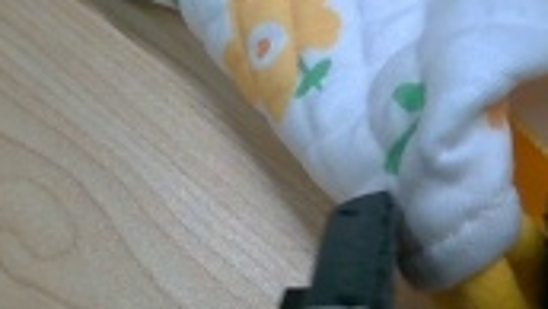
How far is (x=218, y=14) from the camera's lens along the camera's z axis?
13.8cm

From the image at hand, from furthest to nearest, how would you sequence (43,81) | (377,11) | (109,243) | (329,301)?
(43,81) → (109,243) → (377,11) → (329,301)

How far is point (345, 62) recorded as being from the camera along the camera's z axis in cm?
11.2

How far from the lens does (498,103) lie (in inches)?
3.51

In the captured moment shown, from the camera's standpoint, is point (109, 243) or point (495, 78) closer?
point (495, 78)

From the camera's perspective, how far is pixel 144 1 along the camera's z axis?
184 millimetres

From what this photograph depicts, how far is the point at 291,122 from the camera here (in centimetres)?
11.6

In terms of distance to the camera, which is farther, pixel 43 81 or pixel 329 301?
pixel 43 81

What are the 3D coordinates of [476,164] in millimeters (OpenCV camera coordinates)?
(26, 1, 87)

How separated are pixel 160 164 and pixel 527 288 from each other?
0.087m

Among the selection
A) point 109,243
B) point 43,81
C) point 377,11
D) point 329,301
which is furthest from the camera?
point 43,81

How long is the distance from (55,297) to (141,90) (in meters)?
0.051

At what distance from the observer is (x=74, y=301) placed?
0.449 feet

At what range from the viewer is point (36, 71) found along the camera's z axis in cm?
17.4

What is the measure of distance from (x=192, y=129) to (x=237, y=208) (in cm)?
2.4

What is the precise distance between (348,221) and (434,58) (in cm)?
2.6

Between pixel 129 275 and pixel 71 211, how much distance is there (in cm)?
2.0

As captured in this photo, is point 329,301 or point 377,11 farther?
point 377,11

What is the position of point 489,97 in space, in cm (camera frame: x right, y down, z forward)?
(2.8, -0.8, 8.7)

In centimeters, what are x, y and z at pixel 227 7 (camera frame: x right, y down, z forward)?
(-0.8, -2.7, 13.5)

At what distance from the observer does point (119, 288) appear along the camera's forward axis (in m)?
0.137

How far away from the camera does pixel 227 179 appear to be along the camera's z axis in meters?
0.148

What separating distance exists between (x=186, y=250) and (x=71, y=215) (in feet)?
0.085
